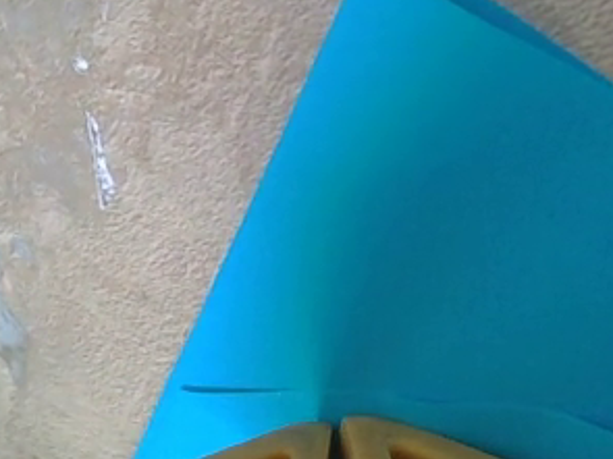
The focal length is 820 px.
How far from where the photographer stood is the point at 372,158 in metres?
0.074

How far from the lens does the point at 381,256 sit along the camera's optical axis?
0.257 ft

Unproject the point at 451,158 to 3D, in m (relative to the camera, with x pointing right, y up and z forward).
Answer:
(0.013, 0.006, 0.070)

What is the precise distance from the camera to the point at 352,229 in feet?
0.259

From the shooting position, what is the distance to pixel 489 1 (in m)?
0.063

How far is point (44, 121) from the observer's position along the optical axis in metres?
0.102

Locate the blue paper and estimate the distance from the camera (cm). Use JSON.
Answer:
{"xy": [555, 268], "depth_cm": 6.8}

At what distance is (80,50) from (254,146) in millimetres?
25

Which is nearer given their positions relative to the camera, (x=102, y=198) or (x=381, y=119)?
(x=381, y=119)

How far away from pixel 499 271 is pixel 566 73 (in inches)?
0.74

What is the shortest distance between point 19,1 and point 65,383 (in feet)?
0.190

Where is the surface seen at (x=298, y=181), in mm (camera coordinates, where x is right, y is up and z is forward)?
(-1, 5, 81)

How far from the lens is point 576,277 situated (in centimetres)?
6.8

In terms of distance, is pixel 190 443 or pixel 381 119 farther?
pixel 190 443

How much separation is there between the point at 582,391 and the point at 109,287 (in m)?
0.062

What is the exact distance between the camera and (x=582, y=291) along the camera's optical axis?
0.068 metres

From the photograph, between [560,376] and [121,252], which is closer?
[560,376]

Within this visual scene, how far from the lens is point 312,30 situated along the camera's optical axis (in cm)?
7.4
